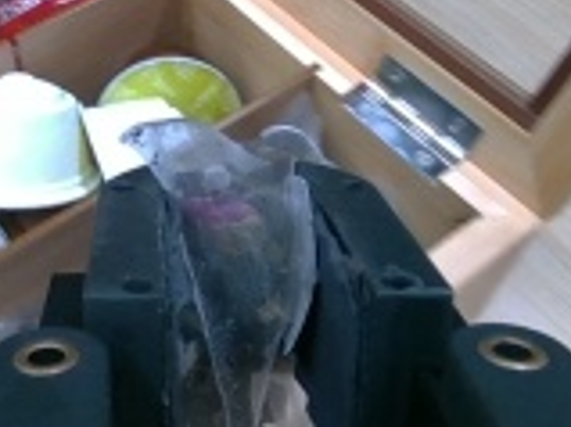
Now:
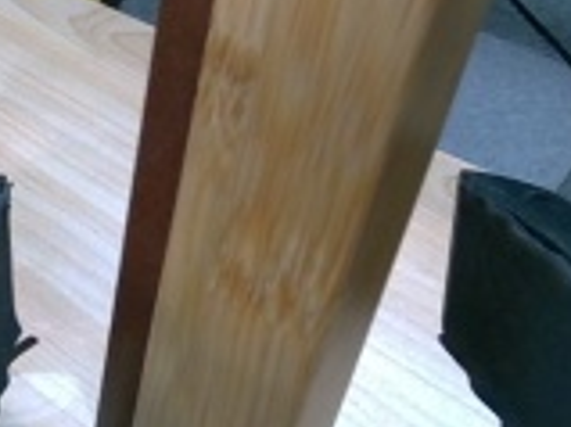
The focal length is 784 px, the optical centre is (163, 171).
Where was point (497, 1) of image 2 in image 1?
out of view
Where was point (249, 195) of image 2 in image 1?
moved
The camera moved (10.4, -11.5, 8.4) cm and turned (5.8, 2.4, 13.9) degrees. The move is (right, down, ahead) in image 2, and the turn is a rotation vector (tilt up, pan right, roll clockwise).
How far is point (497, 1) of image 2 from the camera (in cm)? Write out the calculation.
Same point in image 1: out of view, so can't triangulate
Depth by eye ≈ 136.8 cm
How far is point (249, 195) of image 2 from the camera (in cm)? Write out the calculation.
Same point in image 1: it moved, so can't triangulate
Depth by eye ≈ 7.0 cm
